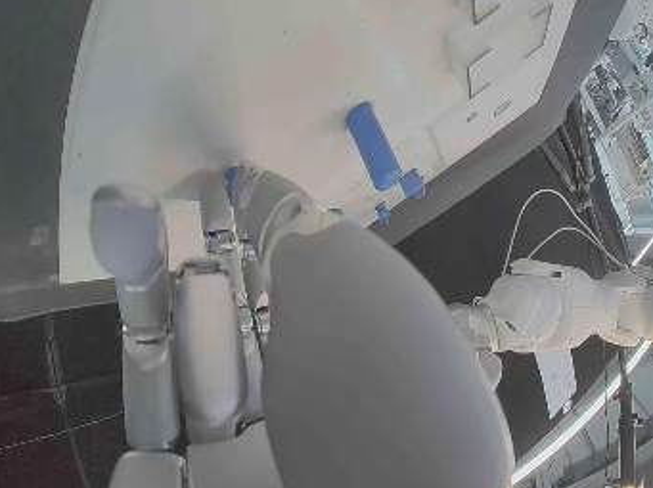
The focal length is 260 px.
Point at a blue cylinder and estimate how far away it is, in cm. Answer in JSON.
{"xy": [385, 173], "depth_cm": 12.6}
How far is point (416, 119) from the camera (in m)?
0.19
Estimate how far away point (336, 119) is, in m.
0.15
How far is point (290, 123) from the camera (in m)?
0.14
